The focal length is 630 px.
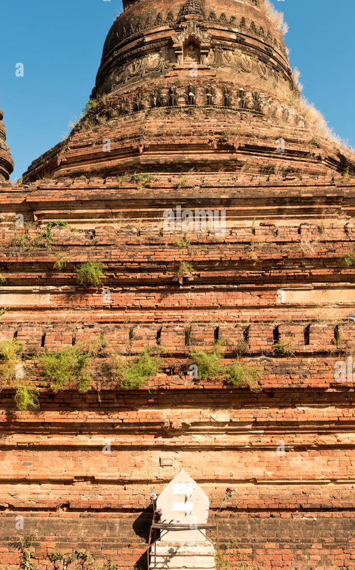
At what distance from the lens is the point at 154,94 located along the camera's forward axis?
16.0 m

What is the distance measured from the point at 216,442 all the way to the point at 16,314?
3.98 metres

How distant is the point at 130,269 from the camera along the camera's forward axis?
10519 millimetres

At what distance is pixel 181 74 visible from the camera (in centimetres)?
1696

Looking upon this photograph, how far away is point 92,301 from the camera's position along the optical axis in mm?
10410

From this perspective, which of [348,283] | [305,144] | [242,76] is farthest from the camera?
[242,76]

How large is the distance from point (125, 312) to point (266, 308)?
7.60 ft

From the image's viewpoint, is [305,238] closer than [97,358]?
No

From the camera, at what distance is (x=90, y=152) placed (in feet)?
48.6

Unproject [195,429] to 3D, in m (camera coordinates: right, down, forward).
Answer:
(0.26, 2.01, 8.86)

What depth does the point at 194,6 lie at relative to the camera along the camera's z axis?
739 inches

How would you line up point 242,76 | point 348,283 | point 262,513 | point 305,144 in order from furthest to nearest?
point 242,76 → point 305,144 → point 348,283 → point 262,513

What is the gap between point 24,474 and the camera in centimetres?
889

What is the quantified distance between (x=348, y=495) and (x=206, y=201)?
18.9 feet

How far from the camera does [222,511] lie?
851 centimetres

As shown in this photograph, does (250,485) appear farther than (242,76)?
No

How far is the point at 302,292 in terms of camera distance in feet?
34.2

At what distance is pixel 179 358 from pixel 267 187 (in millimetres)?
4548

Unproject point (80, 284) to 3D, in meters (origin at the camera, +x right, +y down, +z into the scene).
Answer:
(-1.62, -0.02, 10.53)

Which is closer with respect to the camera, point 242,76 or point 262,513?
point 262,513

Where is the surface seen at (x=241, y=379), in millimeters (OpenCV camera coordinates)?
(882, 1312, 8743)

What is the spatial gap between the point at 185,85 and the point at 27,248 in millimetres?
7545

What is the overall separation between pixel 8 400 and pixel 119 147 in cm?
717
